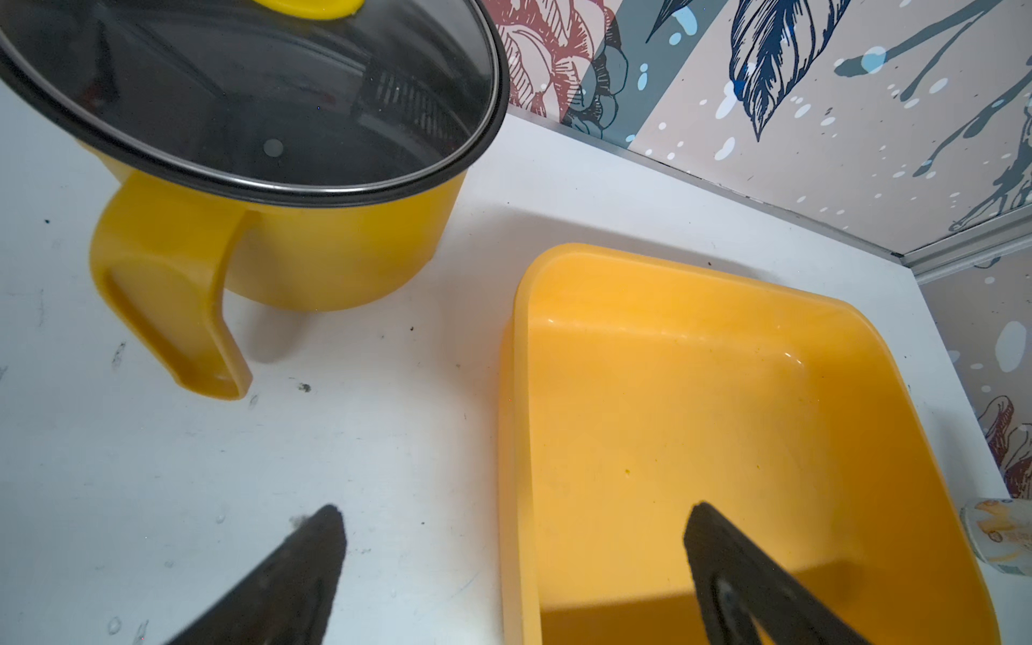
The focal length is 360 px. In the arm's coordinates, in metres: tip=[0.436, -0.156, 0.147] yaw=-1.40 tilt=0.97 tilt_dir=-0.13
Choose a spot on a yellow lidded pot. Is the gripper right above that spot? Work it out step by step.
Yellow lidded pot: pixel (290, 223)
Spot straight below the gripper: (423, 507)
Gap right in the picture ≈ -0.073 m
Gap up in the picture ≈ 0.085 m
Picture right, in the arm's axes = (cos(yaw), sin(yaw)) = (cos(-1.40), sin(-1.40)) = (0.170, -0.985)
Picture up, in the arm's axes = (-sin(yaw), cos(yaw)) = (0.985, 0.170)
Move = gap right * picture right + gap up * picture up = -0.073 * (0.170, -0.985) + 0.085 * (0.985, 0.170) = (0.071, 0.086) m
Goal = tip + move = (0.436, -0.156) + (0.071, 0.086) = (0.507, -0.070) m
Length of the move = sqrt(0.071^2 + 0.086^2) = 0.112 m
Lined up (within 0.02 m)? 0.112 >= 0.02, so no
